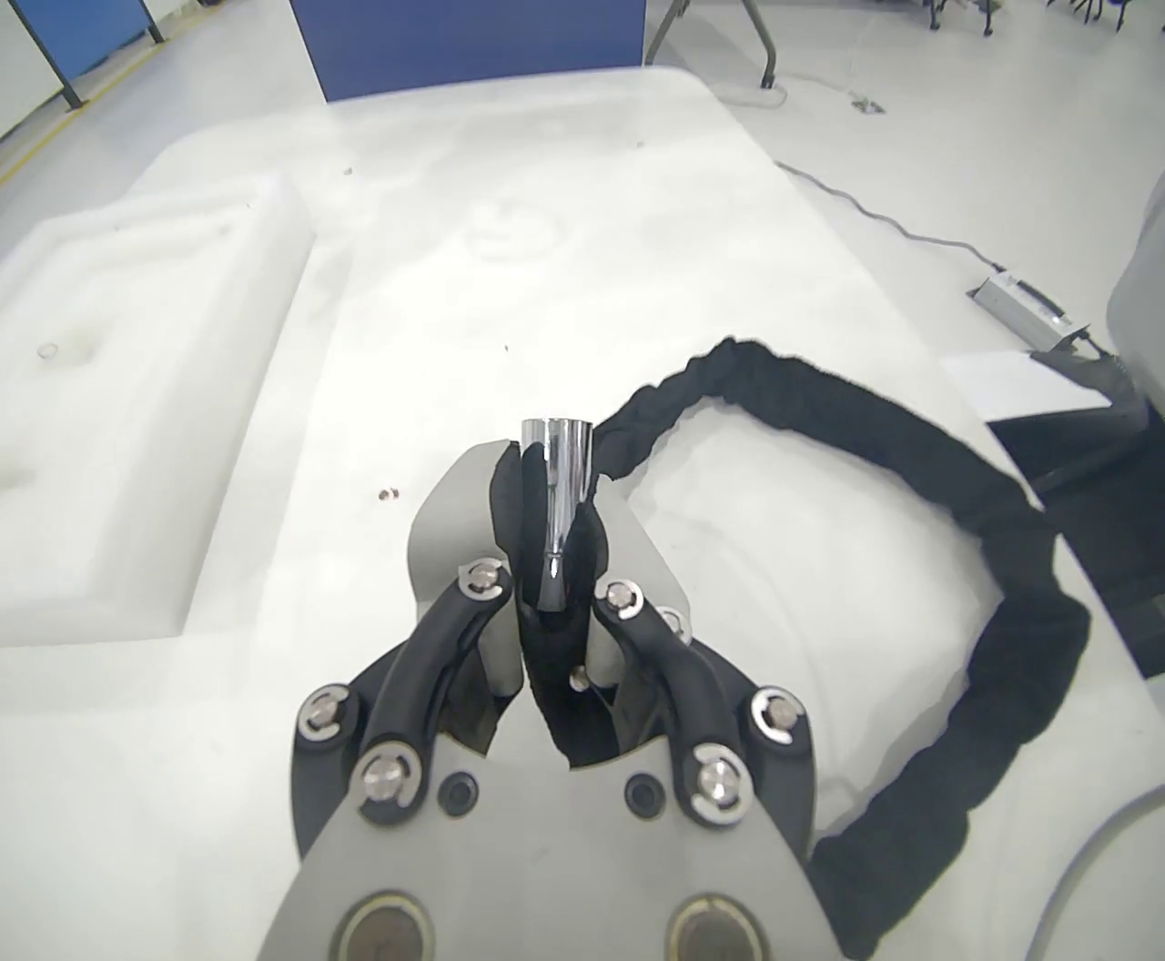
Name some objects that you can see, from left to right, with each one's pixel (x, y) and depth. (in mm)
- blue partition panel: [355, 47]; 478 mm
- small metal screw: [383, 778]; 58 mm
- small metal screw: [482, 577]; 86 mm
- small metal screw: [620, 595]; 86 mm
- small metal screw: [717, 781]; 58 mm
- small metal screw: [782, 713]; 72 mm

